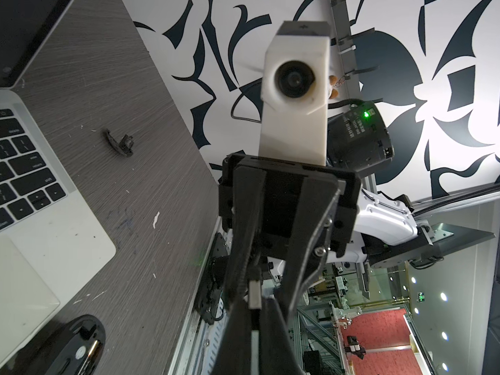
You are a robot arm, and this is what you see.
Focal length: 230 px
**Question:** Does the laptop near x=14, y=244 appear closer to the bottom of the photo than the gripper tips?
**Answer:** No

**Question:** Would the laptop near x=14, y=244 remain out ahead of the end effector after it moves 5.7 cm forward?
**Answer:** Yes

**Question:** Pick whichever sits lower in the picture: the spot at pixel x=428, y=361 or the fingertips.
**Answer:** The spot at pixel x=428, y=361

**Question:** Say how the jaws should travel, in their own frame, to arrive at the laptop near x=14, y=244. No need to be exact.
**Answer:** Left by 23 cm, down by 6 cm, forward by 11 cm

